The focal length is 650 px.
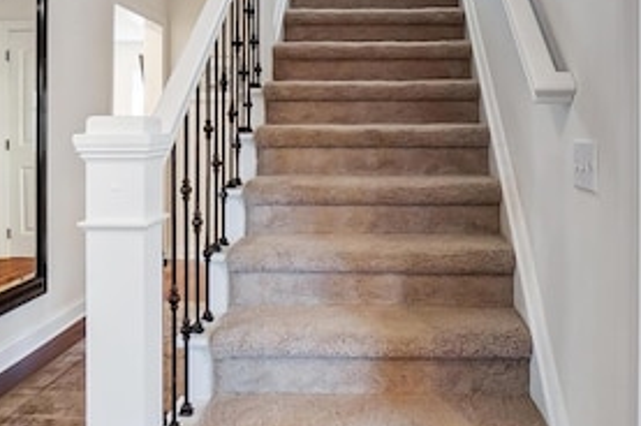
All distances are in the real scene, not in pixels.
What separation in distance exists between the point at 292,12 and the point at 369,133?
3.74ft

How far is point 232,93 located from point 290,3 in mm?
1343

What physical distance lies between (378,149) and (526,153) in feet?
2.58

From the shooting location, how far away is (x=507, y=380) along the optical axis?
6.00ft

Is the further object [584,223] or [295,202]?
[295,202]

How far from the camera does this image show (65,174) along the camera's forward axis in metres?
3.77

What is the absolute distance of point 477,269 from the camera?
2.05 metres

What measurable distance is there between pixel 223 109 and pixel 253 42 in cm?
70

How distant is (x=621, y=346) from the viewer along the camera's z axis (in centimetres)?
119

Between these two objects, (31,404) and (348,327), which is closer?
(348,327)

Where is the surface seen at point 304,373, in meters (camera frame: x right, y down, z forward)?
(-0.04, 0.45, 1.89)

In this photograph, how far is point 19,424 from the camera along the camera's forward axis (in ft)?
8.75

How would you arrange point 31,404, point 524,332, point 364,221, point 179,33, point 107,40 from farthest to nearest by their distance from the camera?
point 179,33
point 107,40
point 31,404
point 364,221
point 524,332

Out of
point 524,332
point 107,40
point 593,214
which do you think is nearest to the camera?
point 593,214

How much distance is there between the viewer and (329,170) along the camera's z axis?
267 cm

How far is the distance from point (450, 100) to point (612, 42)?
1.64m

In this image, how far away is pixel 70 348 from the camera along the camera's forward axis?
3608mm

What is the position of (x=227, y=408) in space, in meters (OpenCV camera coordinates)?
(-0.24, 0.51, 1.80)

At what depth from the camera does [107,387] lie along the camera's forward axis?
145cm

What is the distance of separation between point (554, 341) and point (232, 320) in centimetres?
91

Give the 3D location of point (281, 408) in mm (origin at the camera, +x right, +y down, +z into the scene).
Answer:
(-96, 514, 1793)

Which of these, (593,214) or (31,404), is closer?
(593,214)

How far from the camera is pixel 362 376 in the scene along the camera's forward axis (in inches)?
73.7
